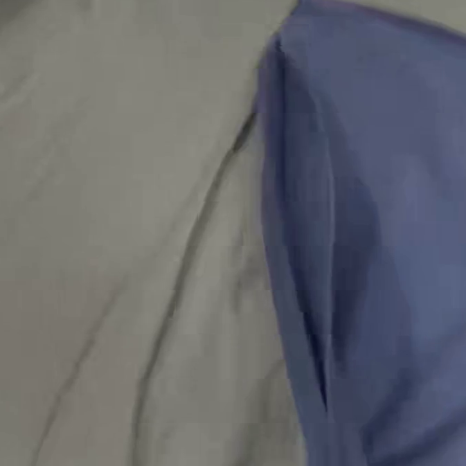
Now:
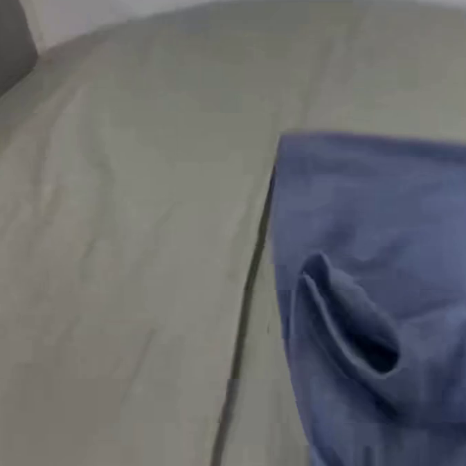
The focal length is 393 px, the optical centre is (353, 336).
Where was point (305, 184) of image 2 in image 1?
[320, 31]
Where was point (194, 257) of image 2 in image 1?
[227, 56]
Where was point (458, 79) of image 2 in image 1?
[452, 6]
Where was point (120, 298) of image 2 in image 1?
[161, 71]
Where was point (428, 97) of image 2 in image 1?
[424, 10]
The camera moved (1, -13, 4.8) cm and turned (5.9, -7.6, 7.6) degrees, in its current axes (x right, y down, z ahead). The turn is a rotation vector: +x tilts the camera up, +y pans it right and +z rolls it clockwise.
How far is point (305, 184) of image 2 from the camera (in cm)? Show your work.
In image 1: (320, 31)
Lens distortion: too large to triangulate
Depth ≈ 26.4 cm
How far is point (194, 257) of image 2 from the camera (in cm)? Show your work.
In image 1: (227, 56)
Lens distortion: too large to triangulate
Depth ≈ 23.4 cm
